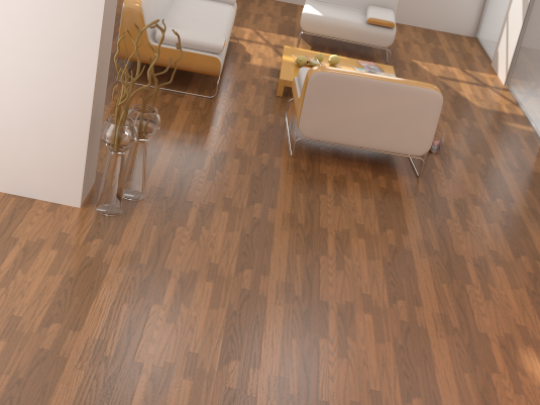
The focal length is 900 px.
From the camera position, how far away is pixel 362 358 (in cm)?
418

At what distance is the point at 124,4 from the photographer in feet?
21.7

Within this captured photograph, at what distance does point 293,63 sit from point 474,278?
10.3ft

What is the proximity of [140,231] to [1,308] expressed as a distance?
1047 mm

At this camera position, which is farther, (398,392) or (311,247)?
(311,247)

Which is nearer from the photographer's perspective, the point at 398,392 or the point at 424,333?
the point at 398,392

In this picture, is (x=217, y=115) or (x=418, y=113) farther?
(x=217, y=115)

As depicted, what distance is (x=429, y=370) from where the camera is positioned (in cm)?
421

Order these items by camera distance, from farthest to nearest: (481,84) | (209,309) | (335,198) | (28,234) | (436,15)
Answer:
1. (436,15)
2. (481,84)
3. (335,198)
4. (28,234)
5. (209,309)

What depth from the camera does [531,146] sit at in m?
7.28

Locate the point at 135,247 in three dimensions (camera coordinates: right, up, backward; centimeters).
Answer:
(-70, -24, -466)

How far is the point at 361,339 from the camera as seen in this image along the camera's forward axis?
4314mm

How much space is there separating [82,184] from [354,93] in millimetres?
2005

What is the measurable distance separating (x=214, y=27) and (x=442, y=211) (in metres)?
2.70

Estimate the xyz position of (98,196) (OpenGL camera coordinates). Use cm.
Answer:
(-95, 3, -492)

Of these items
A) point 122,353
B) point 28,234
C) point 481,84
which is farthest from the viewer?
point 481,84

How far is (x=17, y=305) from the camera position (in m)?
4.00

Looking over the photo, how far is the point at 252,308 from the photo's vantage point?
4.37m

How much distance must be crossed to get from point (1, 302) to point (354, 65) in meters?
4.70

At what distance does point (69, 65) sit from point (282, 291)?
5.25 ft

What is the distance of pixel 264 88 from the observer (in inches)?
290

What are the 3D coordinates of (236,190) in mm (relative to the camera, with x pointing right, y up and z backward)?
(-207, 76, -5519)

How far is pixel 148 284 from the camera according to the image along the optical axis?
4.38m
